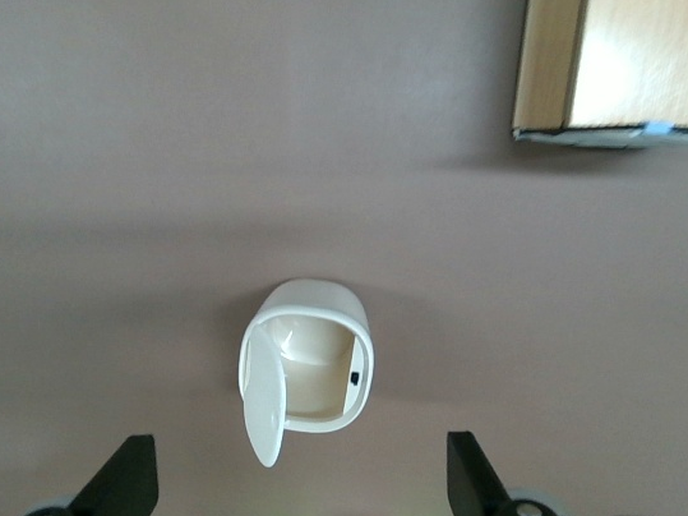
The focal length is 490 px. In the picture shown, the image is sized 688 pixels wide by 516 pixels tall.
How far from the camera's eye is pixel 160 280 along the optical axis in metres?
0.600

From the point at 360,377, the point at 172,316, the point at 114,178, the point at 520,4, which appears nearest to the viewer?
the point at 360,377

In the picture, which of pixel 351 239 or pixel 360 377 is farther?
pixel 351 239

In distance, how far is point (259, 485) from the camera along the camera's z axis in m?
0.665

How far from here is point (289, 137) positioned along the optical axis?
55.7 centimetres

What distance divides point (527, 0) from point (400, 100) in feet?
0.548

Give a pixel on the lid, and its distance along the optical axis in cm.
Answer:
[262,400], 47.8 cm

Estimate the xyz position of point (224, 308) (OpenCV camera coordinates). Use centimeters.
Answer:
(-14.8, 6.2, 60.6)

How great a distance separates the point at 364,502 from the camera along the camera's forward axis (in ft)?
2.189

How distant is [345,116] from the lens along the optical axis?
0.551 m

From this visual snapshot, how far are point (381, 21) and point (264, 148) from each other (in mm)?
187

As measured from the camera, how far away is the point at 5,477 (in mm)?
671

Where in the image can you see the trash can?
[326, 322]

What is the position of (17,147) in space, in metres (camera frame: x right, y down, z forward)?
(-0.384, -0.130, 0.567)

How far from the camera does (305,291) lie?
0.528 meters

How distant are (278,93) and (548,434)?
0.540 metres

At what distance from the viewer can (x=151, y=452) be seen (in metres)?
0.151

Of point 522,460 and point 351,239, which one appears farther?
point 522,460

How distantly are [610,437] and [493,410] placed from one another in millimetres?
158
